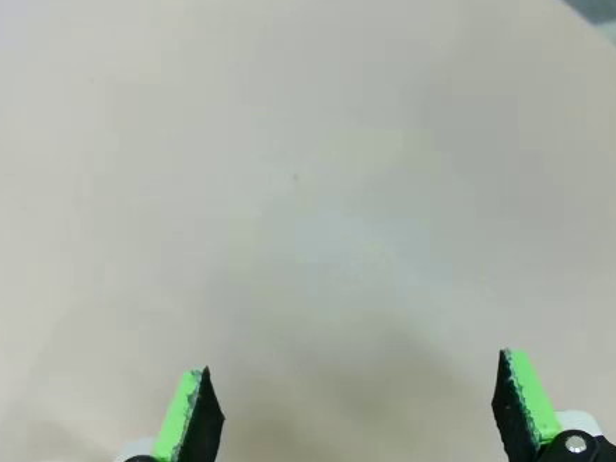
Looking at this photo, what's the depth of the point at (x=494, y=303)? Report lengths in cm.
24.5 cm

what is the distance from camera to the point at (x=587, y=294) minus the distance to the point at (x=518, y=370)
Report lengths in cm.
12.8 cm

I'd like the distance from the camera to the point at (x=79, y=119). Report lengths in cm.
24.3 cm

distance camera the point at (x=286, y=272)
Report lengths in cm.
24.0 cm

How far from the point at (x=332, y=150) is the point at (x=494, y=303)? Report lengths in cm.
11.3 cm

Would you say the point at (x=384, y=385) lies more than 50 cm from where the camera is?
No

What distance is the point at (x=332, y=150) from the camera at? Report lengths in cm.
25.0 cm

